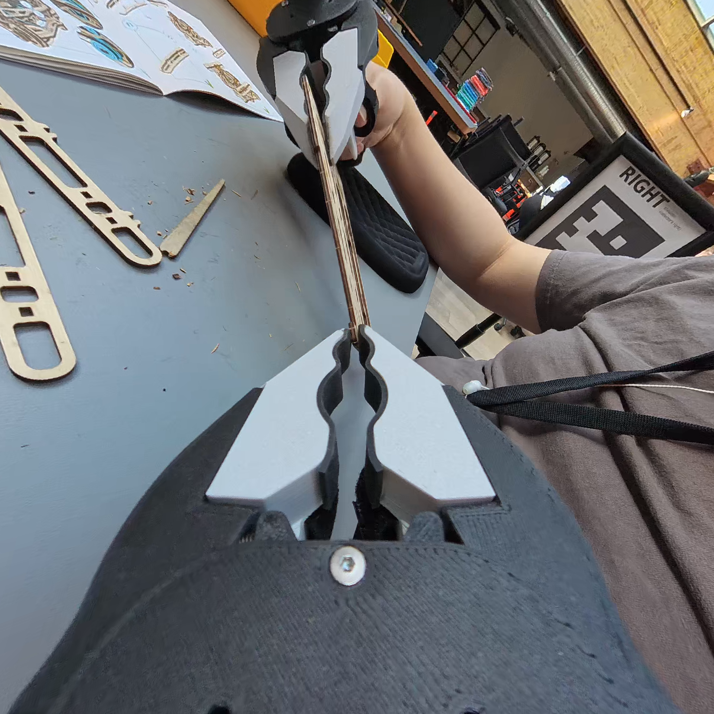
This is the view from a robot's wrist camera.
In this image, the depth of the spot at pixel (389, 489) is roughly 0.070 m.
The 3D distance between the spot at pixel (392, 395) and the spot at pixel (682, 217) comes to 0.755 m.
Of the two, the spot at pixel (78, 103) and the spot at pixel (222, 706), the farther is the spot at pixel (78, 103).
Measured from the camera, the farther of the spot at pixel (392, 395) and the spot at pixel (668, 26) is the spot at pixel (668, 26).
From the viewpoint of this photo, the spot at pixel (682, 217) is 0.526 m away.
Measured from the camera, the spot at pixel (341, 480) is 0.164 m away.
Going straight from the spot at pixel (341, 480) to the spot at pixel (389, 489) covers 0.102 m.
